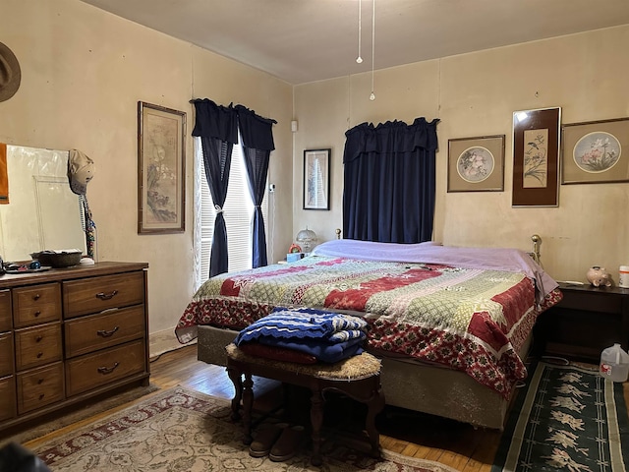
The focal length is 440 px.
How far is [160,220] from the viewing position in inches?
150

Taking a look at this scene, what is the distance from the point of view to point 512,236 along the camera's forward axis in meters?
4.08

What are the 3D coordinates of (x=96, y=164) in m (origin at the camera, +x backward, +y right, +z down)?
(-3.30, -1.64, -0.54)

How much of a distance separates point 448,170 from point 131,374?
3321mm

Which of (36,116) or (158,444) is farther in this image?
(36,116)

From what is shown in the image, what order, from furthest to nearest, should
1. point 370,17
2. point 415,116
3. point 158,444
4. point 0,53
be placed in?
point 415,116 → point 370,17 → point 0,53 → point 158,444

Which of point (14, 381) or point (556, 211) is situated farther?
point (556, 211)

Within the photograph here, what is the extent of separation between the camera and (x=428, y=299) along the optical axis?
236cm

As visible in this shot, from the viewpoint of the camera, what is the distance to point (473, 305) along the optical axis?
2.24m

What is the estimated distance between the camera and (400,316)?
7.61 feet

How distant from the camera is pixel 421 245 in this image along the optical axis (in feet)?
13.7

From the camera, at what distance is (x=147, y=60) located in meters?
3.64

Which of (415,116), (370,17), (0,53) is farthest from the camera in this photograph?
(415,116)

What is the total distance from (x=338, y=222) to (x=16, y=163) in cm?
318

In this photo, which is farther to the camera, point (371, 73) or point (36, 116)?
point (371, 73)

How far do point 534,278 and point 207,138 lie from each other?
3.06 meters

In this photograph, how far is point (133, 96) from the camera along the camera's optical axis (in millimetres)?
3533

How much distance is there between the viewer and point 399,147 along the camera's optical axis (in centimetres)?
456

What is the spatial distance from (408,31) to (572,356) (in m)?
3.02

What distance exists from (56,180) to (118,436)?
174cm

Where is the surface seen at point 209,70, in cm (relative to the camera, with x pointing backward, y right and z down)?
(-421, -100, -158)

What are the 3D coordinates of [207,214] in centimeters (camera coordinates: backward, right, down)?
(-432, -105, -21)

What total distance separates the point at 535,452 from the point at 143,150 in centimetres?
339
